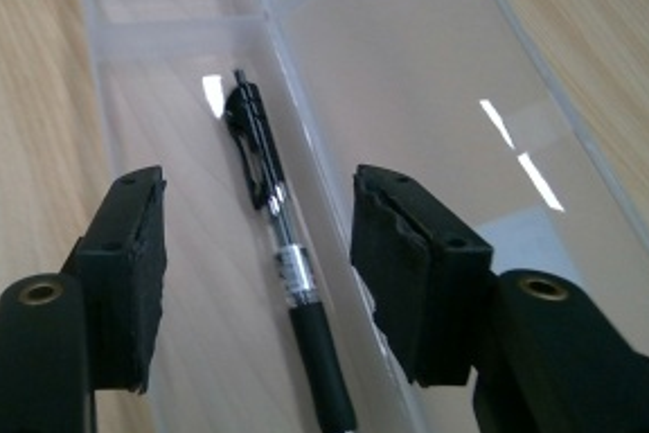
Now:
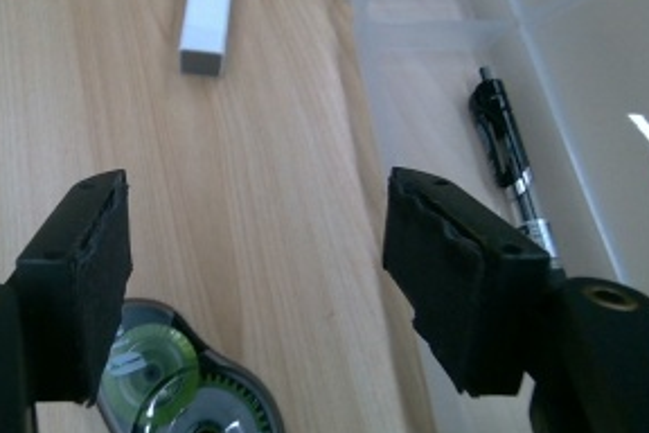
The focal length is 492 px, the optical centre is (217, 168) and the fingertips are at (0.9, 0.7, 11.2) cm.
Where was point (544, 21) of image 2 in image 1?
[293, 13]
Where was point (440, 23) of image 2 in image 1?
[188, 23]
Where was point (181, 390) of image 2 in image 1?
out of view
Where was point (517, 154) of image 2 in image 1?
[270, 168]
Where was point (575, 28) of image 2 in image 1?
[327, 20]
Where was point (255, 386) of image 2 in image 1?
out of view
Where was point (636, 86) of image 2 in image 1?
[392, 81]
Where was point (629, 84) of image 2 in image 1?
[386, 79]
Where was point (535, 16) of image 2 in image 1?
[284, 8]
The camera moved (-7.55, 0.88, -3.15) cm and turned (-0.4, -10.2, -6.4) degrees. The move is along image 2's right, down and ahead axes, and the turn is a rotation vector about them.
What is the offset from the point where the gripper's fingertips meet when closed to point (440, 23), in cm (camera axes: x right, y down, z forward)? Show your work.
Match in image 1: (188, 23)
Lens distortion: small
With the camera's turn undone = (188, 23) rotated by (0.4, 10.2, 6.4) degrees = (293, 21)
Disparity in x = 293 - 440 = -147 px
Pixels from centre = 293 - 217 = 76 px
Depth = (focal length × move right - pixels from centre × move ahead) / disparity = (492 × (-7.55) - 76 × (-3.15)) / (-147) = (-3714.6 - (-239.4)) / (-147) = -3475.2 / (-147) = 23.6 cm
Right of the camera = (x - centre x) × depth / focal length = (440 - 217) × 23.6 / 492 = 10.7 cm
Down from the camera = (y - centre y) × depth / focal length = (23 - 168) × 23.6 / 492 = -7.0 cm
Offset = (right, down, depth) - fingertips = (10.7, -7.0, 23.6) - (0.9, 0.7, 11.2) = (9.8, -7.7, 12.4) cm
Is that point where the fingertips would close? no
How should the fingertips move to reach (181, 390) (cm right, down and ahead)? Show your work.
Match in image 1: out of view, so can't triangulate
Estimated depth ≈ 15.6 cm
Right of the camera = (x - centre x) × depth / focal length = (181 - 217) × 15.6 / 492 = -1.1 cm
Down from the camera = (y - centre y) × depth / focal length = (390 - 168) × 15.6 / 492 = 7.0 cm
Offset = (right, down, depth) - fingertips = (-1.1, 7.0, 15.6) - (0.9, 0.7, 11.2) = (-2.0, 6.3, 4.4) cm
Is that point where the fingertips would close? no
